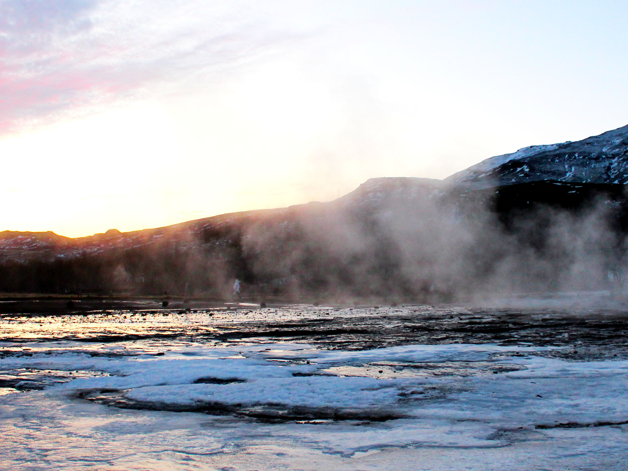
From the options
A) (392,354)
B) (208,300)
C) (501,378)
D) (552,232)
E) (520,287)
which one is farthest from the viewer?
(552,232)

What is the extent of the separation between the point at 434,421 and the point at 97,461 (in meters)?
3.01

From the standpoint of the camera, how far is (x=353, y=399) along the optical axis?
22.7 feet

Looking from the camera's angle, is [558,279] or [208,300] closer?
[208,300]

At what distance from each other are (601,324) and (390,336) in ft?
21.0

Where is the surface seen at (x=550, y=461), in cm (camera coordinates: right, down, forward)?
(176, 168, 427)

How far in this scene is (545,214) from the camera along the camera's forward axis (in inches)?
2738

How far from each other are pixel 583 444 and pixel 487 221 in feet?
227

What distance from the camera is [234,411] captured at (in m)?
6.57

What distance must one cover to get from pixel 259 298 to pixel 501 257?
28.4 metres

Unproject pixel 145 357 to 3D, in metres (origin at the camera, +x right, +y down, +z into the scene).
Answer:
(-3.02, 2.24, 11.26)

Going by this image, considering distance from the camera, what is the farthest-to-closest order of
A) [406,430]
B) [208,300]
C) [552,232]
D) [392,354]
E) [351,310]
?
[552,232], [208,300], [351,310], [392,354], [406,430]

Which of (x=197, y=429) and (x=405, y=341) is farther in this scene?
(x=405, y=341)

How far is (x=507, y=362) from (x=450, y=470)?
5.70 m

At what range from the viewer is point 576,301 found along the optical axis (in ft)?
101

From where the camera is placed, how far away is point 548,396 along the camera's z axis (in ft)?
21.8

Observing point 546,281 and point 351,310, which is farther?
point 546,281

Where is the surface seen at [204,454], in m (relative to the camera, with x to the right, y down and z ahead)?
(-0.87, 1.77, 4.91)

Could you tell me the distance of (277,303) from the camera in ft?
122

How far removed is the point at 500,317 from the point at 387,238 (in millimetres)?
55345

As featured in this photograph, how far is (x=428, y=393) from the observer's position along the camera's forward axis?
23.5ft

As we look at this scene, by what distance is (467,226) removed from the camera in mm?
71236

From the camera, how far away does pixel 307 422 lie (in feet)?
19.7
